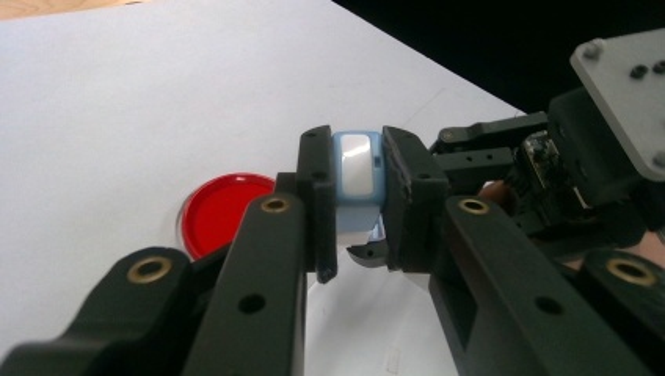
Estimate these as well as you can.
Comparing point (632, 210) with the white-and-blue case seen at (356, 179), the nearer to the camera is the white-and-blue case seen at (356, 179).
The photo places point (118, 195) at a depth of 0.205 m.
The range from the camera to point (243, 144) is 0.263 m.
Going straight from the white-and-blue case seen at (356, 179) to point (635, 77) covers 0.104 m.
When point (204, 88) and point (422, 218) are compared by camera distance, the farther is point (204, 88).
